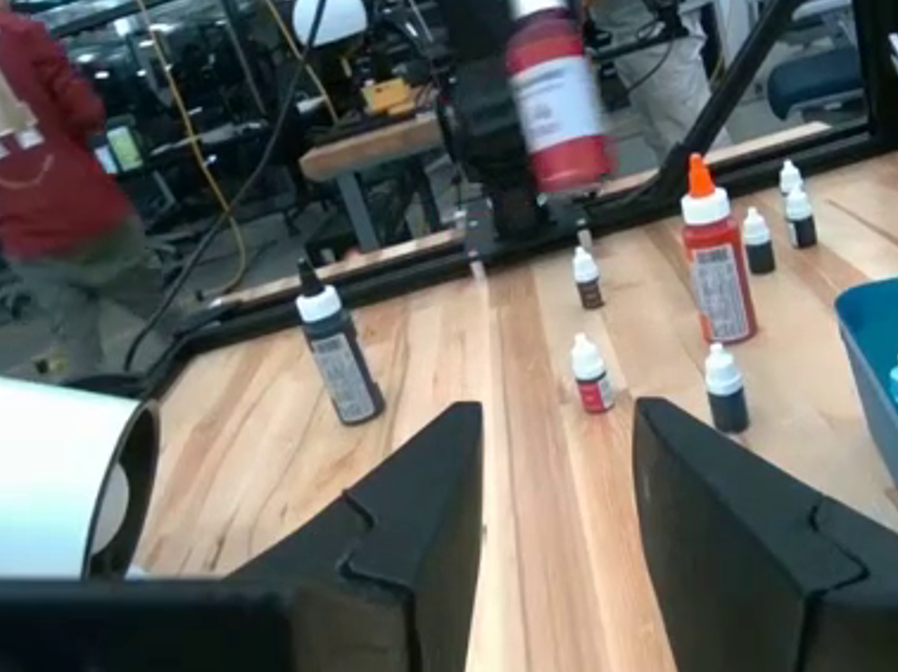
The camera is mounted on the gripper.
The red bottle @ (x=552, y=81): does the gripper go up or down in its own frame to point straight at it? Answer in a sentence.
In the gripper frame, the vertical direction toward the red bottle @ (x=552, y=81) is up.
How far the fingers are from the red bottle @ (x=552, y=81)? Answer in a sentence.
From the end effector fingertips to the red bottle @ (x=552, y=81) it is 268 mm.
